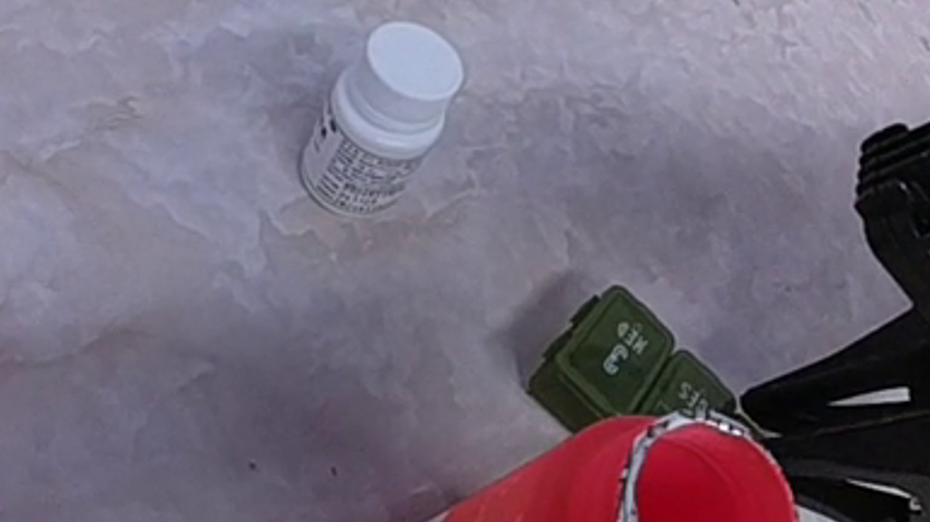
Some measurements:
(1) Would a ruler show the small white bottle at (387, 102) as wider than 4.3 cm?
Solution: no
